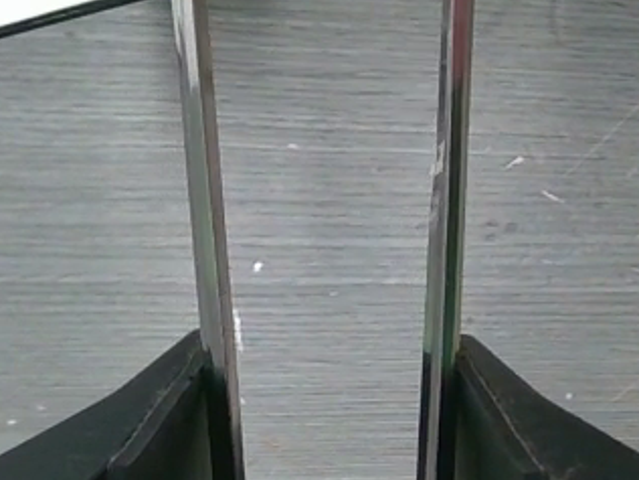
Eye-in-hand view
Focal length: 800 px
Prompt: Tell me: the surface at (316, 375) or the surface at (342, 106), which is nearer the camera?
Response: the surface at (342, 106)

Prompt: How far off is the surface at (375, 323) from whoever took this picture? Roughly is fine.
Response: about 27 centimeters

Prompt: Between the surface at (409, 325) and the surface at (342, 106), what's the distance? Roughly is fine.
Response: about 8 centimeters

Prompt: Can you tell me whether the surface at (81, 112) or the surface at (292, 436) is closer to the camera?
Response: the surface at (81, 112)

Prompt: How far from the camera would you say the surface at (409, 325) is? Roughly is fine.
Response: about 27 centimeters

